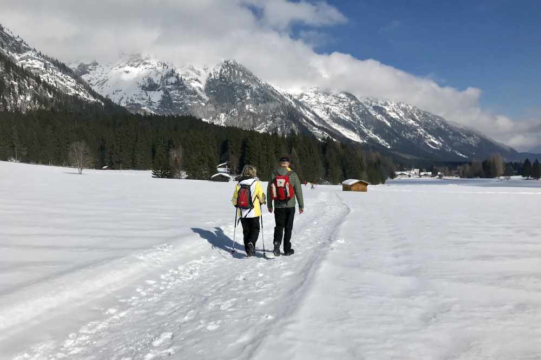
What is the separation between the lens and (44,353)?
367 centimetres

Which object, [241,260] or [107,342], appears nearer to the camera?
[107,342]

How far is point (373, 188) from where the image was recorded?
79.9 m

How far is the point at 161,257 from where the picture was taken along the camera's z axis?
25.8ft

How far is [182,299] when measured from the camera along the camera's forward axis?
538 cm

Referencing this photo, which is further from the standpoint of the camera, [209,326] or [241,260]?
[241,260]

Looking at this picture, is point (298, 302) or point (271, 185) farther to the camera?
point (271, 185)

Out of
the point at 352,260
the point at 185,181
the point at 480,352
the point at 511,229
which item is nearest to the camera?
the point at 480,352

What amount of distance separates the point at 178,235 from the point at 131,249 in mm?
2318

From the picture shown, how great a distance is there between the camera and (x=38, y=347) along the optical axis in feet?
12.4

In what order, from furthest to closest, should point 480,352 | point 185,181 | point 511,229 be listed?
point 185,181 → point 511,229 → point 480,352

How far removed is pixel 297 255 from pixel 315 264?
1.51 metres

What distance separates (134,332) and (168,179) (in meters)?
65.2

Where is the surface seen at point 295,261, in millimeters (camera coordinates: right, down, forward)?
(665, 2161, 7652)

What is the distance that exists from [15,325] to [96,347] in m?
1.52

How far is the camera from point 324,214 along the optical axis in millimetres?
19234

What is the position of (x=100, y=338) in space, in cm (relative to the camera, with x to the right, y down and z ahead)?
(-240, 223, 408)

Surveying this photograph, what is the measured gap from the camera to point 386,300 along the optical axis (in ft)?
15.2

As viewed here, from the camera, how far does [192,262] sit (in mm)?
7934

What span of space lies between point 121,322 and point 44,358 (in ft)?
3.48

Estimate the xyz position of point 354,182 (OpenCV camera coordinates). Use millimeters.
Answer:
(19214, 622, 66500)

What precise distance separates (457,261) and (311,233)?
5.78 m

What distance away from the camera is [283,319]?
4070 mm
